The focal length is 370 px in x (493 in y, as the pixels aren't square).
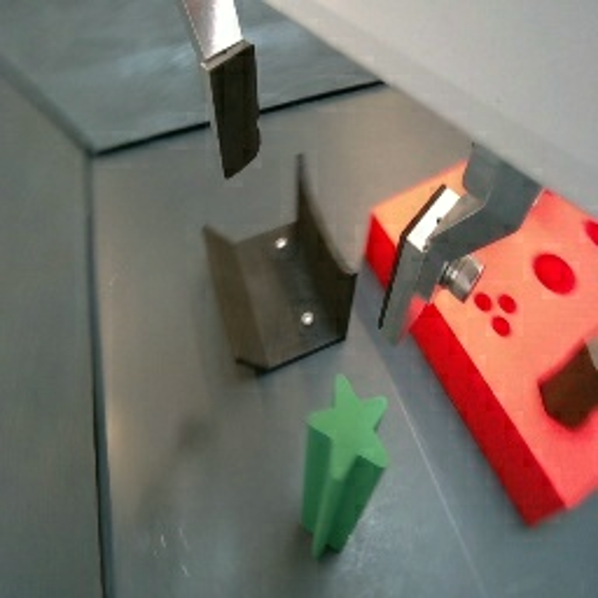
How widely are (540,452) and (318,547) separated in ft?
0.525

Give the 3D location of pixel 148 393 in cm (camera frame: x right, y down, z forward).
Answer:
(-12.6, 6.2, 31.9)

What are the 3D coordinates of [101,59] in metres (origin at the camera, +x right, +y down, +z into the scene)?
(-0.238, -0.224, 0.450)

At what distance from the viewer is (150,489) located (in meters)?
0.283

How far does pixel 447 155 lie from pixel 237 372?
13.46 inches

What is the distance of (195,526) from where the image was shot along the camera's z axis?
272 mm

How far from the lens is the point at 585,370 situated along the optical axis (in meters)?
0.227

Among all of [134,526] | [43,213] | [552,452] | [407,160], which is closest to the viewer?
[552,452]

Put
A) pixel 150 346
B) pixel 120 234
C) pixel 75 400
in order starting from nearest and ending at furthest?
1. pixel 75 400
2. pixel 150 346
3. pixel 120 234

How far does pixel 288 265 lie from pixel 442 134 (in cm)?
27.3

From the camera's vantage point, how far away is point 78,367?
31.0cm

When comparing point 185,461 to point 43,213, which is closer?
point 185,461

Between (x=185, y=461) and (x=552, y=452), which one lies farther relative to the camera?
(x=185, y=461)

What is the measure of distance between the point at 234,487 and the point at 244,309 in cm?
11.7

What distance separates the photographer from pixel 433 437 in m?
0.303

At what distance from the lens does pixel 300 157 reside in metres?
0.359

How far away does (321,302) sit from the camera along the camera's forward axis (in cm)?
35.6

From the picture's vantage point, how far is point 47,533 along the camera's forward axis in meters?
0.239

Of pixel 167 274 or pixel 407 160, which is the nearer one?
pixel 167 274

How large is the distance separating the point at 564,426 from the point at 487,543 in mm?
84

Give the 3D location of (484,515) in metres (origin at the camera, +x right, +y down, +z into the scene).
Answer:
(0.147, 0.124, 0.276)

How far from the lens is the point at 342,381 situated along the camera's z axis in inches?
6.32

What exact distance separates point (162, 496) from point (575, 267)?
14.97 inches
